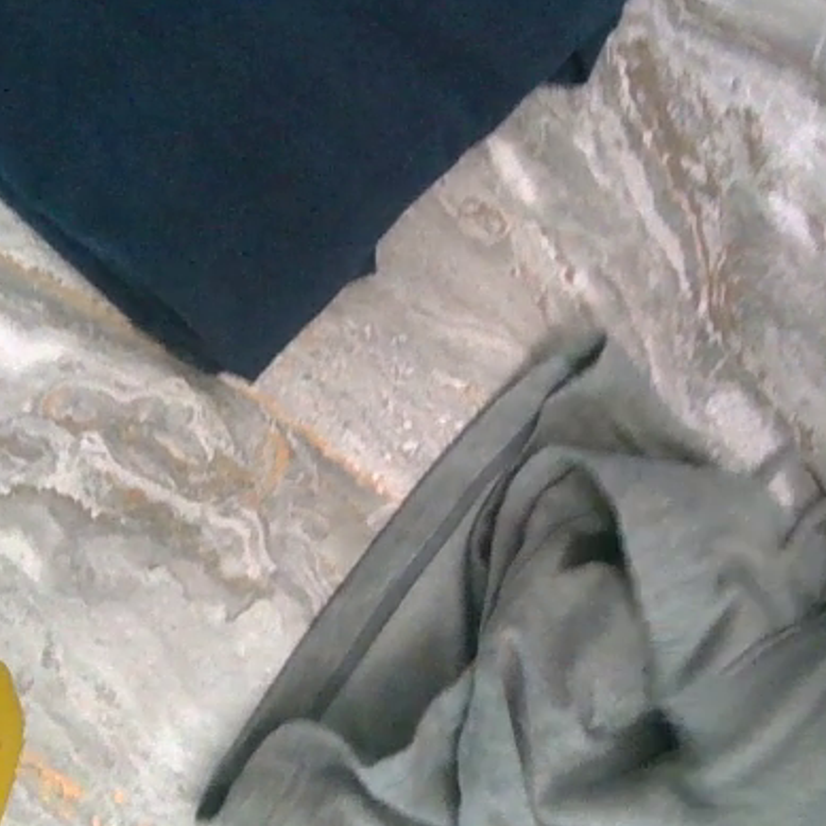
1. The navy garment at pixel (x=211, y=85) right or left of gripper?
Left
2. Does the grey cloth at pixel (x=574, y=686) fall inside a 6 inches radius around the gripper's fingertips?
No
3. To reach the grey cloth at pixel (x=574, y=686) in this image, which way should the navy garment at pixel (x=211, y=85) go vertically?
Down
